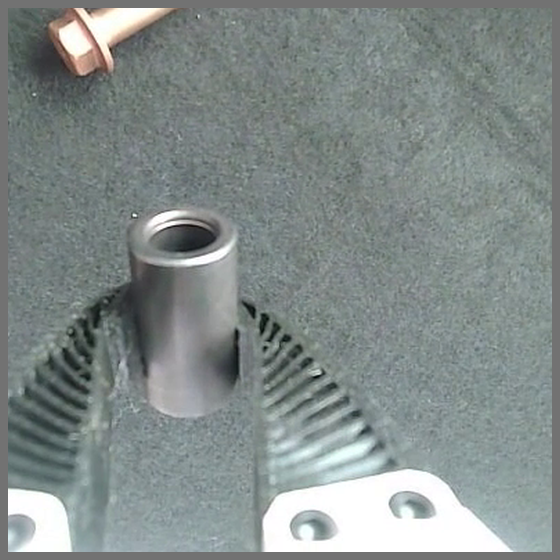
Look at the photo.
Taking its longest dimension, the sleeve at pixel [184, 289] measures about 1.6 in.
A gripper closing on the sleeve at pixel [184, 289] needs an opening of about 0.8 in.
